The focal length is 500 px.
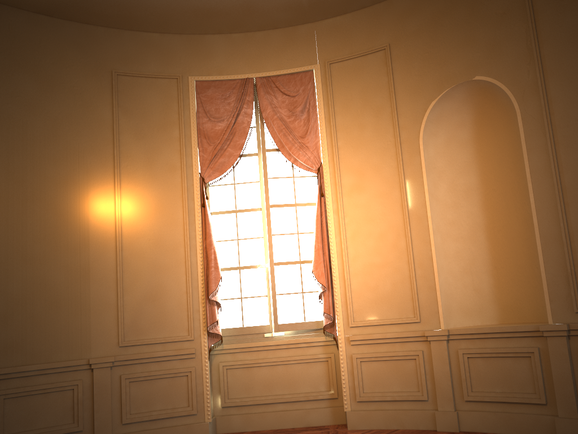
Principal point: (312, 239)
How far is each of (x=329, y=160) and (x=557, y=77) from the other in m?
2.20

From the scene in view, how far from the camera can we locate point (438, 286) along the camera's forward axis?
4.65 meters

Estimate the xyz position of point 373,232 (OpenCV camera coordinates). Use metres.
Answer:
(0.62, -0.08, 4.98)

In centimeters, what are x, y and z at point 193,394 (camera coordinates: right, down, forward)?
(-116, 151, 488)

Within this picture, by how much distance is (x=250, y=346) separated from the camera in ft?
17.1

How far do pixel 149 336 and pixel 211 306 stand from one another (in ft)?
2.14

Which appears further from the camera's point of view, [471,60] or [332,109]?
[332,109]

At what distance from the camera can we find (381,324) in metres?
4.84

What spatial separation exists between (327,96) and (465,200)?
1.80m

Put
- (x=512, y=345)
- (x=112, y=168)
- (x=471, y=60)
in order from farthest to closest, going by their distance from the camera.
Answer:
(x=112, y=168) → (x=471, y=60) → (x=512, y=345)

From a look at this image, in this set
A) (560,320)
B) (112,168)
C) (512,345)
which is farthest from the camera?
(112,168)

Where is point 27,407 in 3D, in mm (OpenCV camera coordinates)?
(-2465, 1444, 4334)

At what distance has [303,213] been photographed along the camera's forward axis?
17.7 feet

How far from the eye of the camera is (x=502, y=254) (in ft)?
15.7

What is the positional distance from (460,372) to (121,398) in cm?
314

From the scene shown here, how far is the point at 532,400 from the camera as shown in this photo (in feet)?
13.4

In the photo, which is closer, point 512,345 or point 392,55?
point 512,345

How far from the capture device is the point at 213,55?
5494 millimetres

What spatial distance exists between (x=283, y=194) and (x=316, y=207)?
474 mm

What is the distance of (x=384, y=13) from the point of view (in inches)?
204

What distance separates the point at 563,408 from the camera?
3.89 metres

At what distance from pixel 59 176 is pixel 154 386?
221 cm

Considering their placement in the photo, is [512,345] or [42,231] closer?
[512,345]
